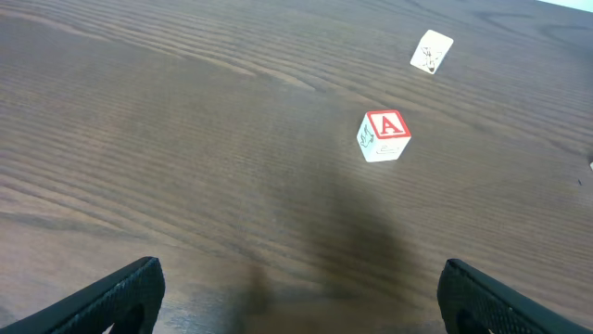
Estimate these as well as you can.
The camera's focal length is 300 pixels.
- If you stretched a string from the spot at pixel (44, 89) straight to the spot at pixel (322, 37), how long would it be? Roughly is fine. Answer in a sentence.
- The straight-line distance between the spot at pixel (44, 89) and the spot at pixel (322, 37) is 11 in.
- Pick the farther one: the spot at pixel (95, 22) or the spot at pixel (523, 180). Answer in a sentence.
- Between the spot at pixel (523, 180) and the spot at pixel (95, 22), the one that lies farther from the camera is the spot at pixel (95, 22).
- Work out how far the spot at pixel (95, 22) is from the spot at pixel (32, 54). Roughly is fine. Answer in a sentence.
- The spot at pixel (95, 22) and the spot at pixel (32, 54) are 3 in apart.
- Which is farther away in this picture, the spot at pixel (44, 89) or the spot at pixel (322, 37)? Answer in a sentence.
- Between the spot at pixel (322, 37) and the spot at pixel (44, 89), the one that lies farther from the camera is the spot at pixel (322, 37).
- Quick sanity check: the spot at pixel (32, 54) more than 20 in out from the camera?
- No
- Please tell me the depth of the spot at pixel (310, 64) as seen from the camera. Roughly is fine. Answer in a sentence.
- Looking through the camera, the spot at pixel (310, 64) is about 13 in away.
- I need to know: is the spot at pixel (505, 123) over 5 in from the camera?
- Yes
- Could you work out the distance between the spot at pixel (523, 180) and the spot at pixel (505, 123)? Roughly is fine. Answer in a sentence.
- A string stretched from the spot at pixel (523, 180) to the spot at pixel (505, 123) would measure 3 in.
